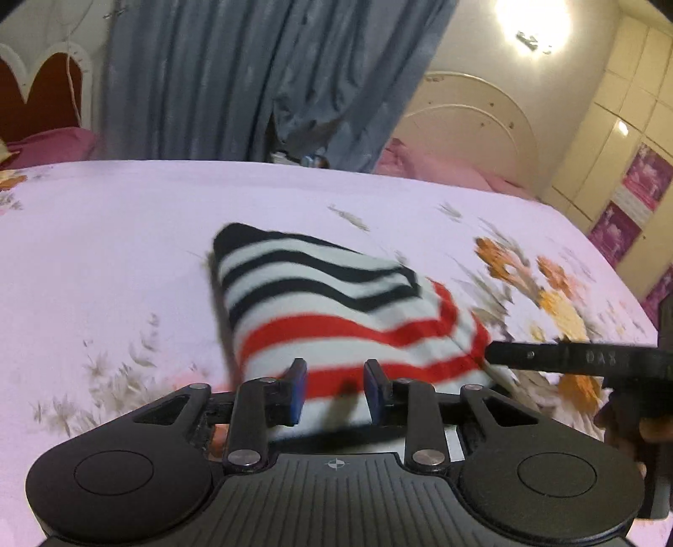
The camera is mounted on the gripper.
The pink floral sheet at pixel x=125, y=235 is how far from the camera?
~25.9 centimeters

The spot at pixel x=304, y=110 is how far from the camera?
~124.1 centimeters

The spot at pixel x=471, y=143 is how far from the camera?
~172.8 centimeters

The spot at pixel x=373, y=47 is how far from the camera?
~104.4 centimeters

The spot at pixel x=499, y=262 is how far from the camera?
~45.5 centimeters

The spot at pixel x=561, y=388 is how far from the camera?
~29.8 centimeters

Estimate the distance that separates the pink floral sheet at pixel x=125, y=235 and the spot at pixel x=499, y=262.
~50.6 centimeters

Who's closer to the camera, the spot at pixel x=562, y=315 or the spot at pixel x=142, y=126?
the spot at pixel x=562, y=315

